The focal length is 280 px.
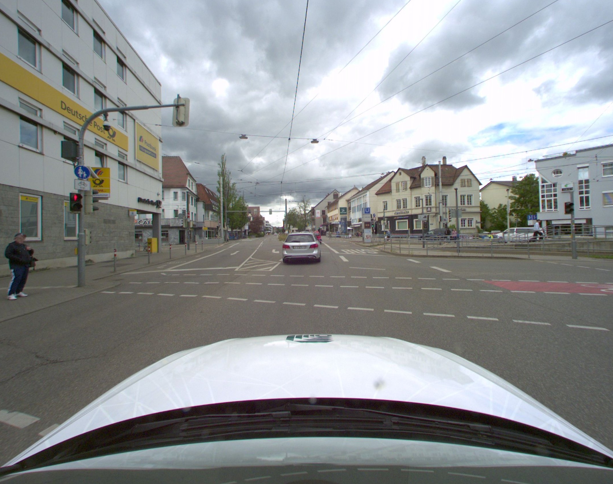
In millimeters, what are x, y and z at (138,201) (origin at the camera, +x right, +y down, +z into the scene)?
(-12380, -2944, 20200)

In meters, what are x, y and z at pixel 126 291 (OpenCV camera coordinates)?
(-4.91, 1.33, 7.62)

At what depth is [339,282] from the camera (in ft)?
26.7

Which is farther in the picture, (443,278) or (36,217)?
(36,217)

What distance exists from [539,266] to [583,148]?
33.0 meters

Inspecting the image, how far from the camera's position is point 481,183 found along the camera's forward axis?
1828 inches

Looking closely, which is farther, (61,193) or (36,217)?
(61,193)

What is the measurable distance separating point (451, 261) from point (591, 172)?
3251 cm

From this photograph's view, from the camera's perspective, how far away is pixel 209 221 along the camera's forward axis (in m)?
65.7

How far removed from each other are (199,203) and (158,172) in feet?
116

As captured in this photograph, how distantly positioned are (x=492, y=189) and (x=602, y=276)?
55.6 meters

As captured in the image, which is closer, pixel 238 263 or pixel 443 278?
pixel 443 278

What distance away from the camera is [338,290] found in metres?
7.08

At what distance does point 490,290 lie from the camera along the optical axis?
6935 mm

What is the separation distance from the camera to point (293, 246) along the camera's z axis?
1243 centimetres

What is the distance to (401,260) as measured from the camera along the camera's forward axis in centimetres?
1392

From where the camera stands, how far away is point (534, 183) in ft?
145

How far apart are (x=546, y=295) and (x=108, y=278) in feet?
43.4

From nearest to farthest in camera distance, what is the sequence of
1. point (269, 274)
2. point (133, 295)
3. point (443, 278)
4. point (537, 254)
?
point (133, 295), point (443, 278), point (269, 274), point (537, 254)

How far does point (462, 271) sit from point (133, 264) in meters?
15.2

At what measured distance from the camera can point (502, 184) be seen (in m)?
52.8

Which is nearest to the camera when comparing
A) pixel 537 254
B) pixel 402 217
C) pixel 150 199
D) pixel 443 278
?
pixel 443 278

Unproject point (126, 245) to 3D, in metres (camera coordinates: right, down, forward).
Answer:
(-12.22, 0.21, 18.83)
